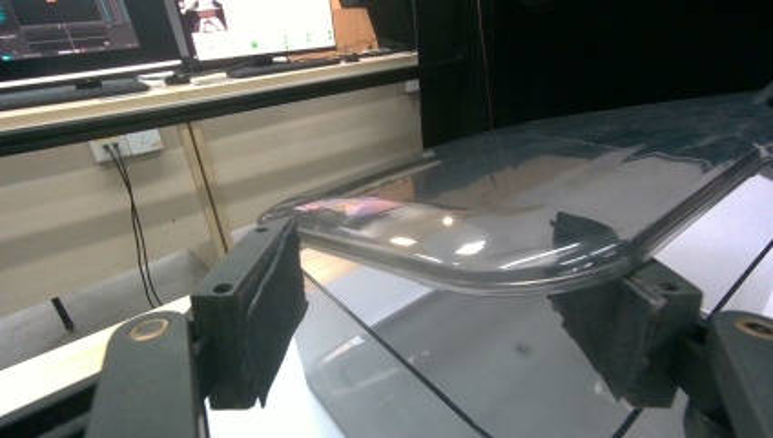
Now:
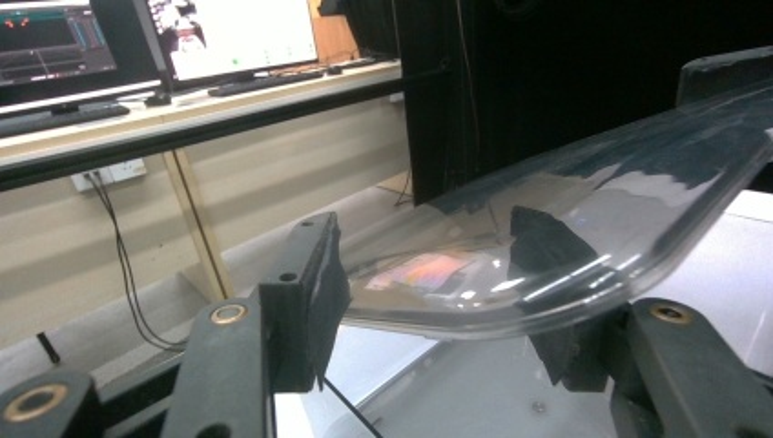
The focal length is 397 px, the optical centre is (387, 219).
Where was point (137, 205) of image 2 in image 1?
[153, 179]
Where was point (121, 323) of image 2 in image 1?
[132, 296]
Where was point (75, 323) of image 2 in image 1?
[89, 294]
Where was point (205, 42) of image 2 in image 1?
[225, 25]
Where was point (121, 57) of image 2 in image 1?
[144, 35]
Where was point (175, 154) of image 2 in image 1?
[192, 131]
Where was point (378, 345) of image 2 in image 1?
[372, 293]
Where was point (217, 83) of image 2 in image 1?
[236, 65]
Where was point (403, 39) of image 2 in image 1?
[421, 29]
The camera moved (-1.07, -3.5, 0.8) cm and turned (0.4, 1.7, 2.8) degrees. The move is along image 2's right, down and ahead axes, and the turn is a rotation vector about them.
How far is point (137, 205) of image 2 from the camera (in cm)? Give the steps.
In image 1: (153, 179)
Lens distortion: small
With the camera's turn undone = (153, 179) rotated by (-0.4, -1.7, -2.8) degrees = (135, 193)
Parallax in y = 193 - 205 = -12 px
Pixels from centre = 193 - 219 = -26 px
Depth = (focal length * move down - pixels from centre * move ahead) / parallax = (397 * (-3.5) - (-26) * 0.8) / (-12) = (-1389.5 - (-20.8)) / (-12) = -1368.7 / (-12) = 114.1 cm
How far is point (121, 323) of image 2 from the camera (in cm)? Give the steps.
In image 1: (132, 296)
Lens distortion: small
With the camera's turn undone = (132, 296) rotated by (-0.4, -1.7, -2.8) degrees = (119, 313)
Parallax in y = 313 - 323 = -10 px
Pixels from centre = 313 - 219 = 94 px
Depth = (focal length * move down - pixels from centre * move ahead) / parallax = (397 * (-3.5) - 94 * 0.8) / (-10) = (-1389.5 - 75.2) / (-10) = -1464.7 / (-10) = 146.5 cm
